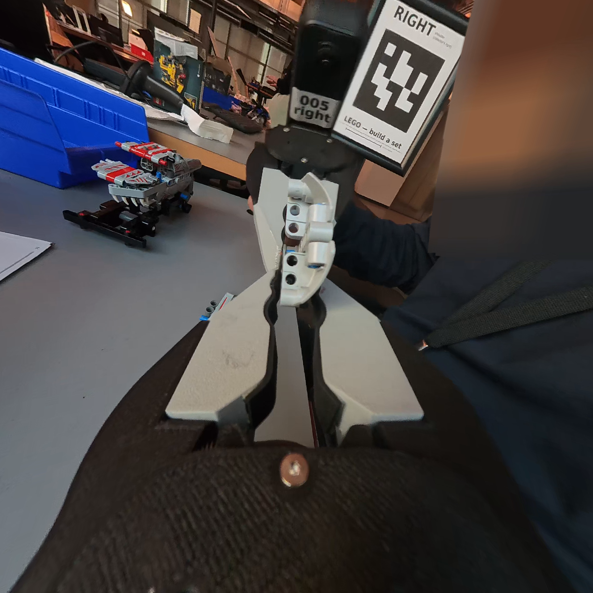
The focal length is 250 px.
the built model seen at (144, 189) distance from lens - 0.26 metres
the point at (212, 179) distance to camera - 0.59 metres
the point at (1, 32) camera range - 1.89 metres
